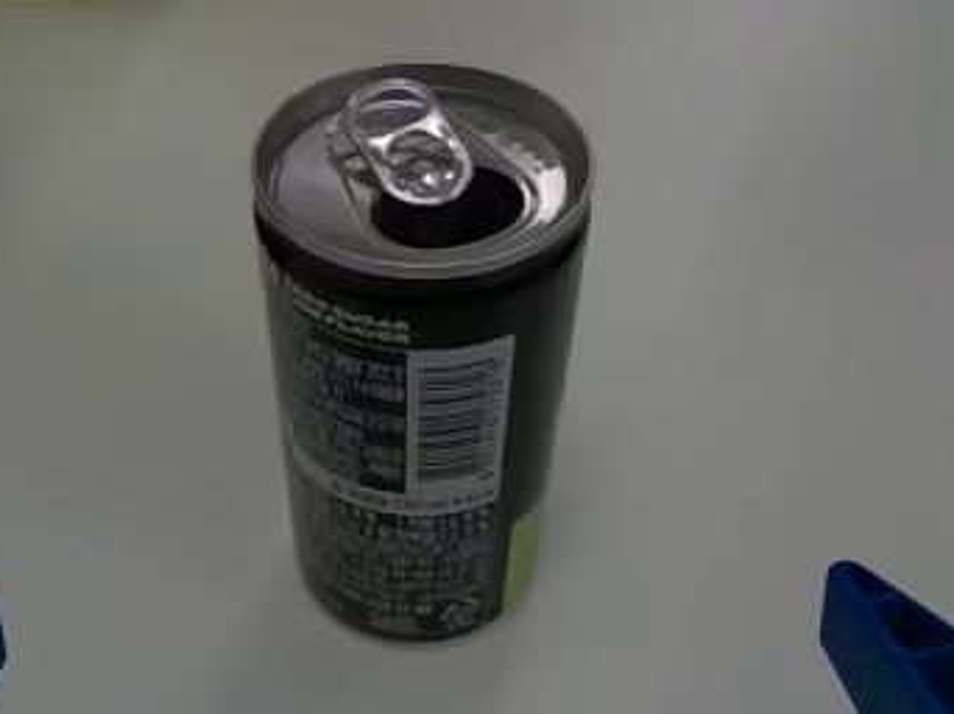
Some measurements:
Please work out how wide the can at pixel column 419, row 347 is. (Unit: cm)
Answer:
I'd estimate 4.8 centimeters.
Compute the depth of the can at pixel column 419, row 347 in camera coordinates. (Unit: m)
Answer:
It's 0.161 meters away.
